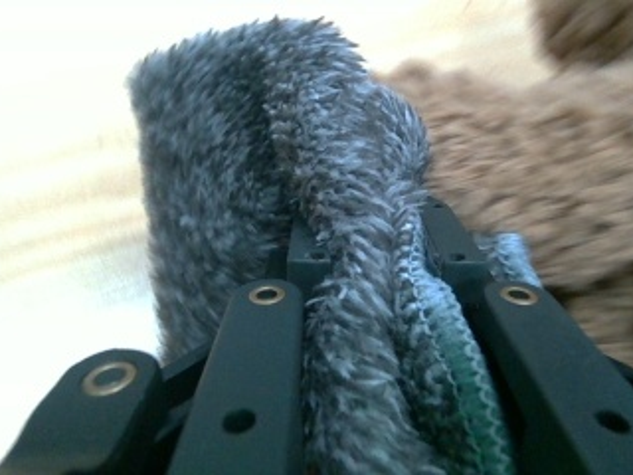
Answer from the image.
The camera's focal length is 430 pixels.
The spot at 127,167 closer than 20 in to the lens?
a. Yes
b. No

a. Yes

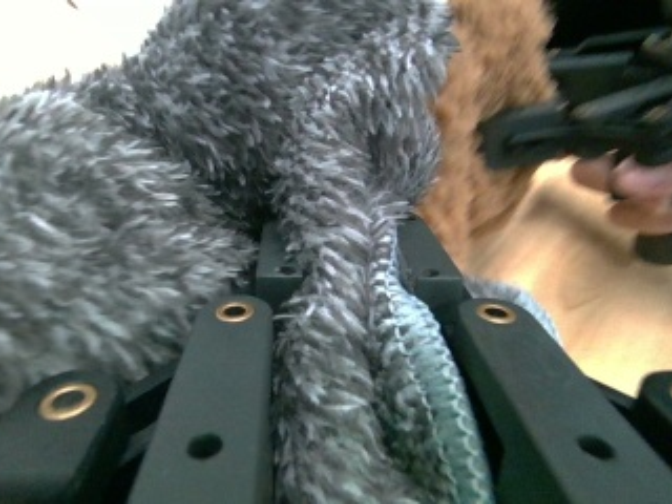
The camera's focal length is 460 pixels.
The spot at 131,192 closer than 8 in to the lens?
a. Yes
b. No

a. Yes

